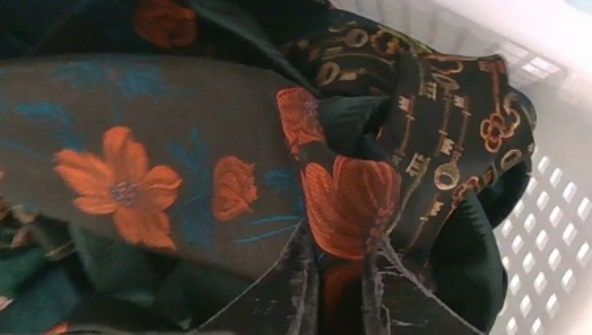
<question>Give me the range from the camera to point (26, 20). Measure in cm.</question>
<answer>Approx. 20.0 cm</answer>
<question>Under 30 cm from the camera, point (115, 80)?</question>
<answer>Yes</answer>
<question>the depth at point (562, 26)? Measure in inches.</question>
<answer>Approx. 5.7 in</answer>
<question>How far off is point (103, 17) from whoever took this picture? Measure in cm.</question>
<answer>Approx. 18.8 cm</answer>
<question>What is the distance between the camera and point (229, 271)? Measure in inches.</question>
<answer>Approx. 6.8 in</answer>
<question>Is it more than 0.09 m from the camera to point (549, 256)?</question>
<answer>Yes</answer>
